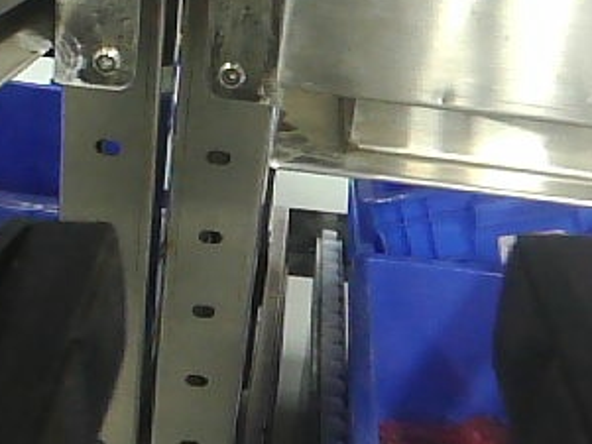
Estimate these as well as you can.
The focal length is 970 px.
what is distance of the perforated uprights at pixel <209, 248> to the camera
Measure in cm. about 51.2 cm
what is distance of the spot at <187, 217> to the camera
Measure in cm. about 48.9 cm
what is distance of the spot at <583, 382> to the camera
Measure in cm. about 9.4 cm
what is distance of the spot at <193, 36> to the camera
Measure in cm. about 43.1 cm
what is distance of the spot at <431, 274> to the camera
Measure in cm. about 92.9 cm
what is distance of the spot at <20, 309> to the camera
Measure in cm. about 9.9 cm
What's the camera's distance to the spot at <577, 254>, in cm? about 11.4 cm
